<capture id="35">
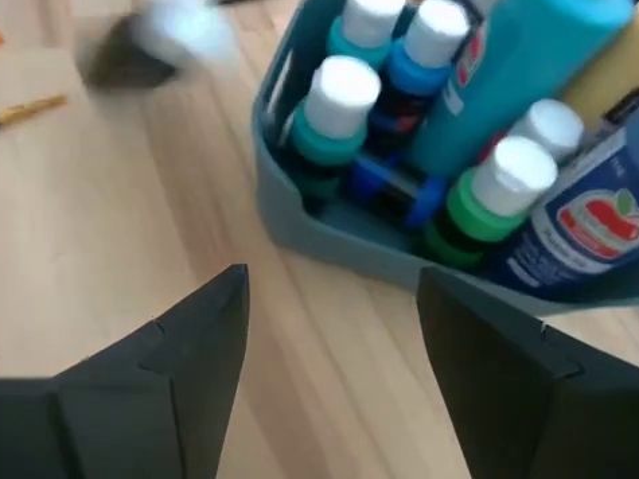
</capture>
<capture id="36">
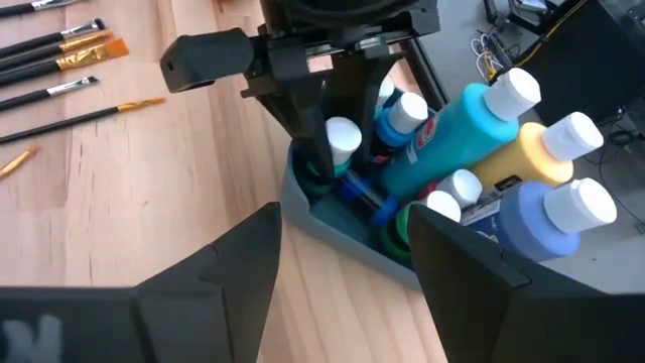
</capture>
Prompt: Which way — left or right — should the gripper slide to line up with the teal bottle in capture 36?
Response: right

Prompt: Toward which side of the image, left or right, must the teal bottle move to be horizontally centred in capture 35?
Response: left

